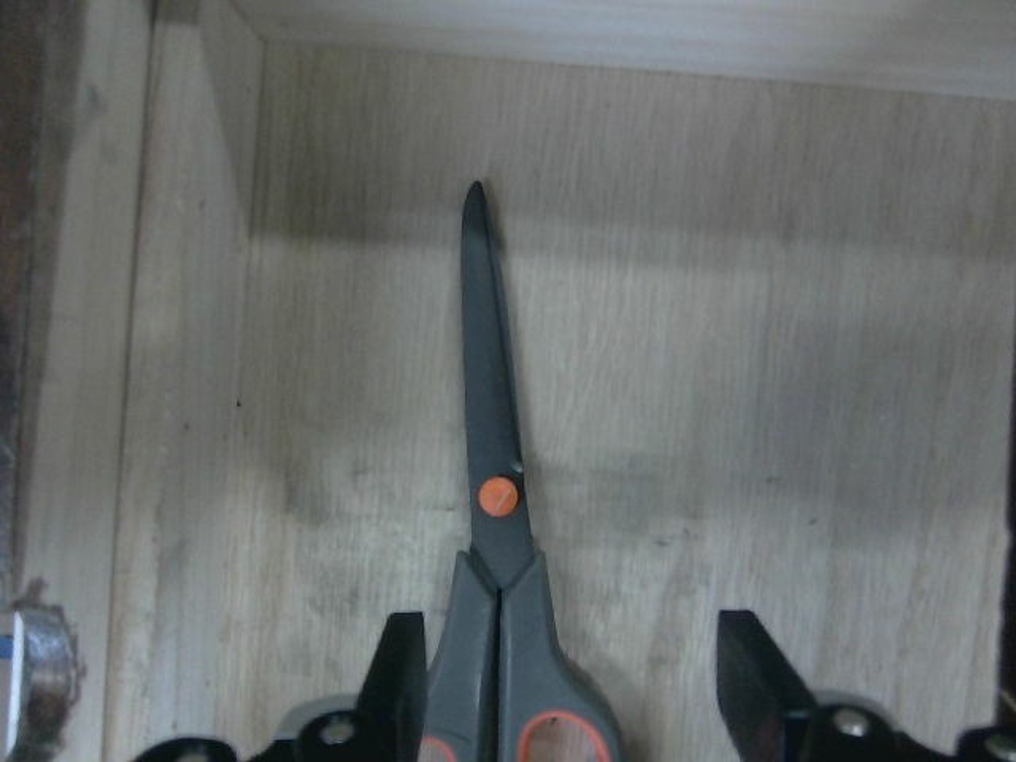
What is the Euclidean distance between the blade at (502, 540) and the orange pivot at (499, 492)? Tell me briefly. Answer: Somewhere around 1.3 cm.
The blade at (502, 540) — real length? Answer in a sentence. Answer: I'd say 9.9 cm.
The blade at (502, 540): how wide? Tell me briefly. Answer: 1.3 cm or so.
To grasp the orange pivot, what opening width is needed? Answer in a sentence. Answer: That'd be about 1.0 cm.
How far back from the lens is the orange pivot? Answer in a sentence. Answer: The depth is 18.7 cm.
